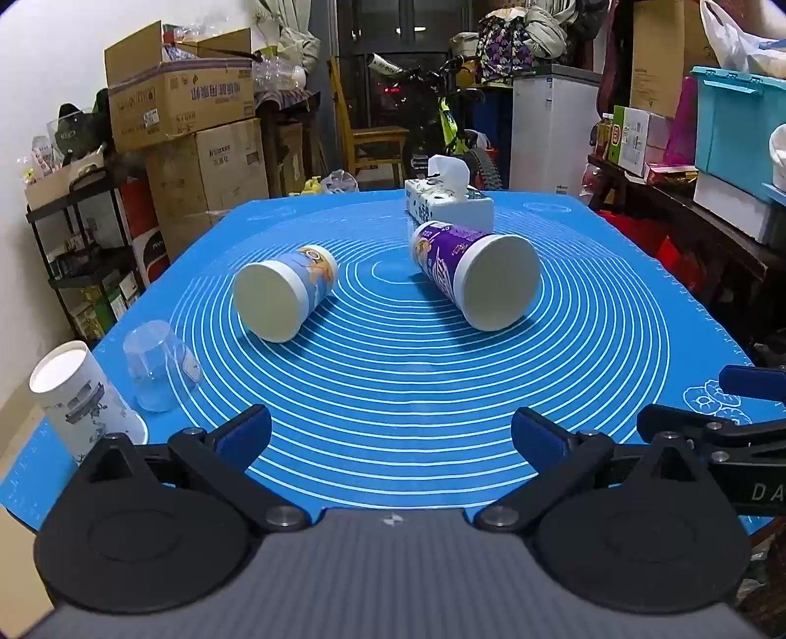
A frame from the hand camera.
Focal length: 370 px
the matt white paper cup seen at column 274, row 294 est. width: 6.1 centimetres
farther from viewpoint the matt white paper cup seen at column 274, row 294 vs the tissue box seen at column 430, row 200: The tissue box
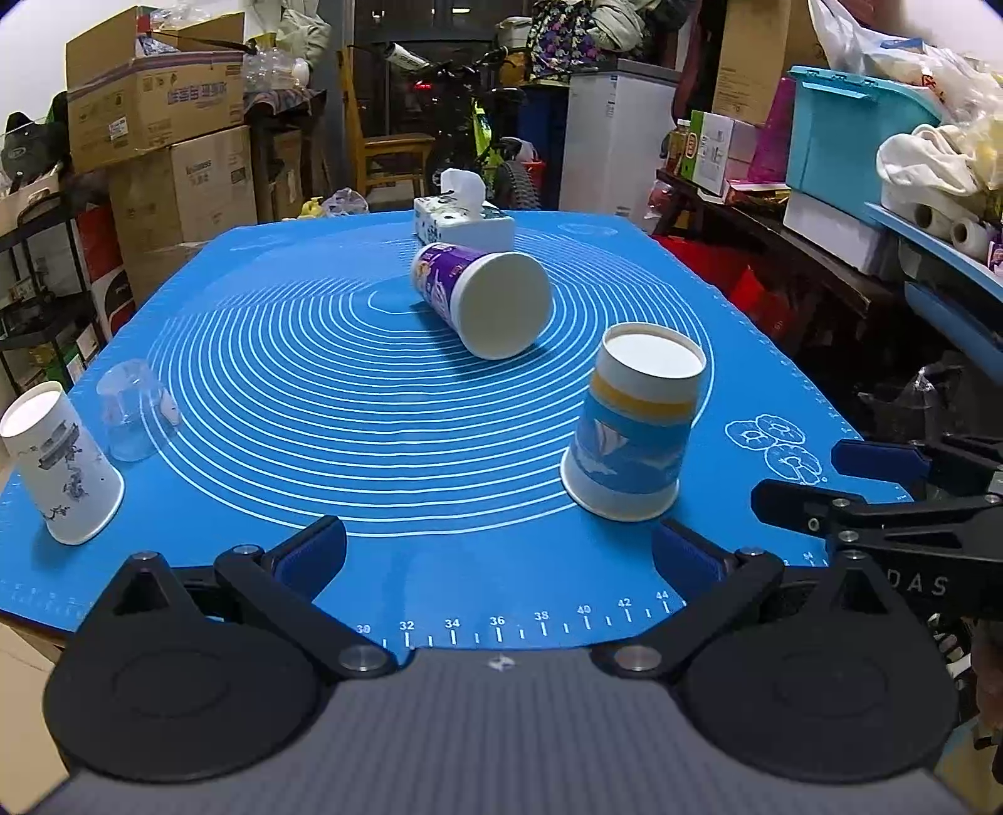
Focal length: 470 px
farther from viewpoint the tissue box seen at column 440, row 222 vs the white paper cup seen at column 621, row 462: The tissue box
